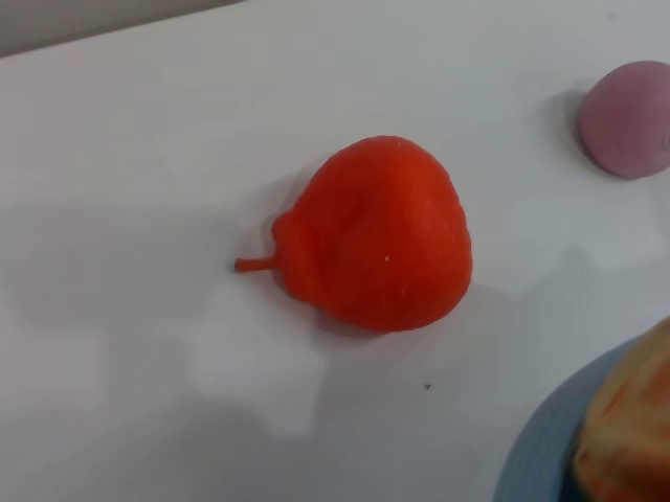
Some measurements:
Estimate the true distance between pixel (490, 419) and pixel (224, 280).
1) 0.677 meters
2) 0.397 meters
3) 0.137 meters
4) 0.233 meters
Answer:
3
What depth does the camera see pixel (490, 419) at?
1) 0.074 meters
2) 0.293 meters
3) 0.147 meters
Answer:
2
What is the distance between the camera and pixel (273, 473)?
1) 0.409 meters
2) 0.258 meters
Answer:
2
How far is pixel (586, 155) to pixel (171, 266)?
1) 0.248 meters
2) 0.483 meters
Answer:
1
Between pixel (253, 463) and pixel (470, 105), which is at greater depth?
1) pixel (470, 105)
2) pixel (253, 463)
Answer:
1
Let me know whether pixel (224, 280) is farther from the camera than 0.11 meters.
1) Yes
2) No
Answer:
1
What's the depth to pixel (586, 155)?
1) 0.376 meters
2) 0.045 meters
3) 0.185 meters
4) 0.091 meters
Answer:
1
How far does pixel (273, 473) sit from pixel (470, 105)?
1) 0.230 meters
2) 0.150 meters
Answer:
1
